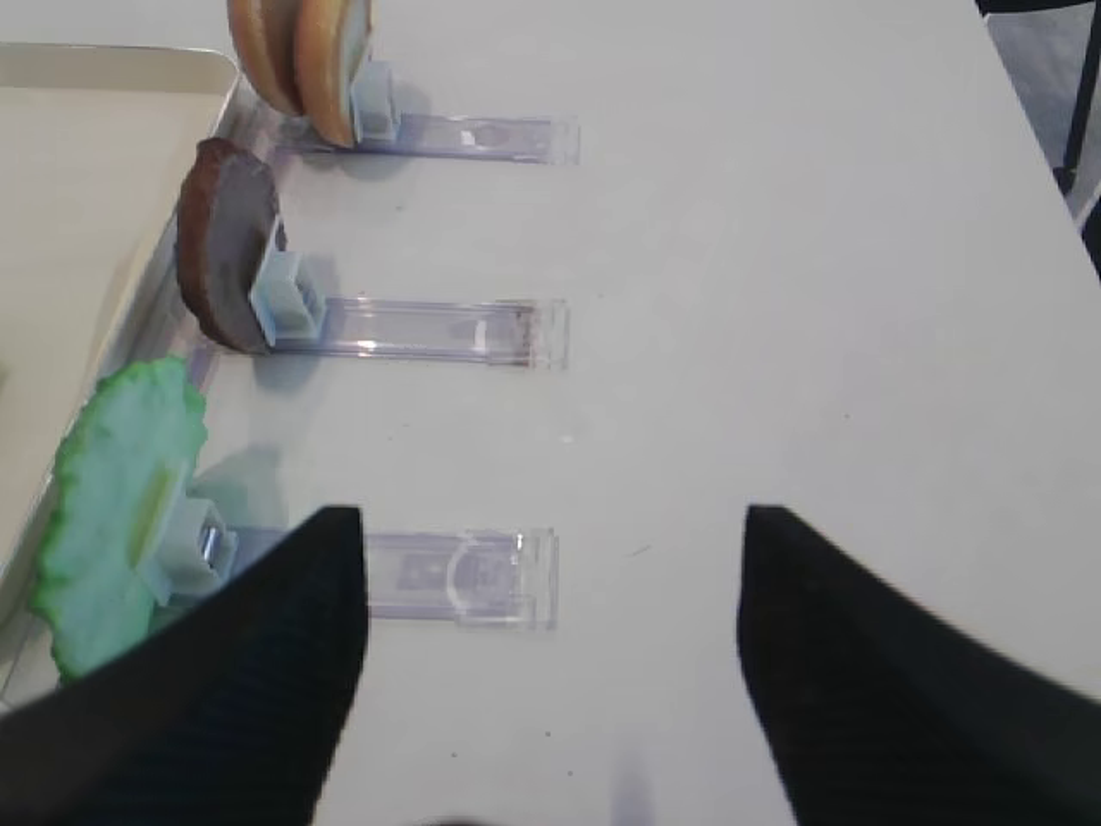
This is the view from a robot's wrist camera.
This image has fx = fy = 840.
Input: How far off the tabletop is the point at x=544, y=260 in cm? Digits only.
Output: 0.0
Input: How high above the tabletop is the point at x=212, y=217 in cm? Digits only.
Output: 8.8
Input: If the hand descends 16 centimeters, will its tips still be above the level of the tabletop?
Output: Yes.
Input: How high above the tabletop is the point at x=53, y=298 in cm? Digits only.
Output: 0.0
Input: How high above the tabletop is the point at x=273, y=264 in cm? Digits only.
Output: 4.4
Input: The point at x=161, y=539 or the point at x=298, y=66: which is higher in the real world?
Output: point at x=298, y=66
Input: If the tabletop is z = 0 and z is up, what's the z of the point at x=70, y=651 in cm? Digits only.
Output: 6.9
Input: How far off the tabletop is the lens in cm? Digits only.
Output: 31.6
